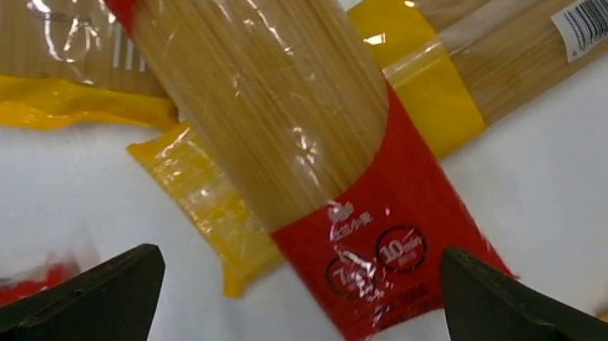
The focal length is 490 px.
Operator: Is the yellow packet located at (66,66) currently to the right of your hand? Write 1 for yes and 0 for no.
Robot: 0
Operator: If the gripper travels 0.08 metres the way it's pointing, do its fingertips pass the point level with the yellow packet? Write 1 for yes and 0 for no.
Robot: 0
